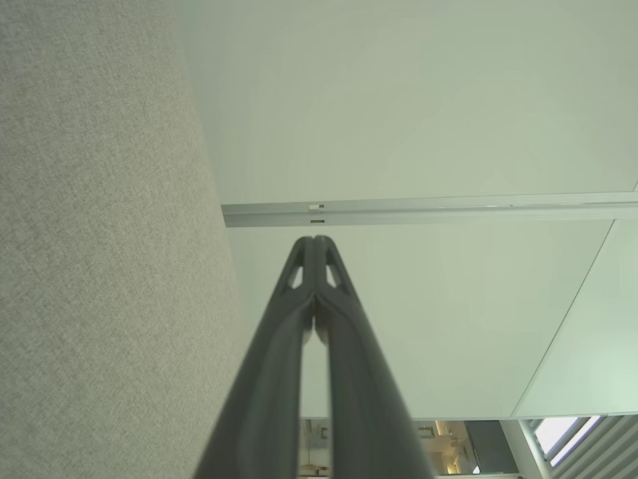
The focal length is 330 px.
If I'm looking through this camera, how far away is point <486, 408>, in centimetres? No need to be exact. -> 125 centimetres.
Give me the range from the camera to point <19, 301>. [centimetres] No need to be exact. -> 15 centimetres.
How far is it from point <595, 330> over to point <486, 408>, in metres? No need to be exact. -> 0.47 metres.
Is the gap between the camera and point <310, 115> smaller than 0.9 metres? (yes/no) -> Yes.
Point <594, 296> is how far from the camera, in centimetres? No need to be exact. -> 99 centimetres.
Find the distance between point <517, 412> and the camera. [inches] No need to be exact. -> 50 inches.
